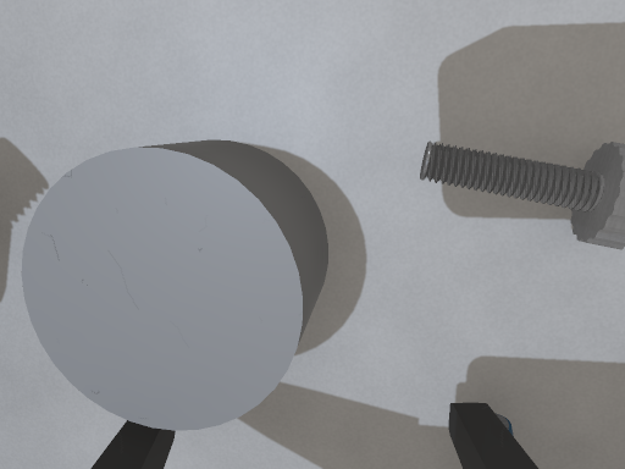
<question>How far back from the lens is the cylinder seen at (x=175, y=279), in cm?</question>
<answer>around 8.2 centimetres</answer>
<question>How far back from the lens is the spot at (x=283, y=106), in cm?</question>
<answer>around 10.6 centimetres</answer>
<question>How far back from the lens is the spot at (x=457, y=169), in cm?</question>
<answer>around 9.1 centimetres</answer>
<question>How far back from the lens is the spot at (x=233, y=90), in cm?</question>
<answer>around 10.7 centimetres</answer>
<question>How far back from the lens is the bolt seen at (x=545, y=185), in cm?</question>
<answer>around 8.8 centimetres</answer>
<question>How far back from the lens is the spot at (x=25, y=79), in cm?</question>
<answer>around 11.4 centimetres</answer>
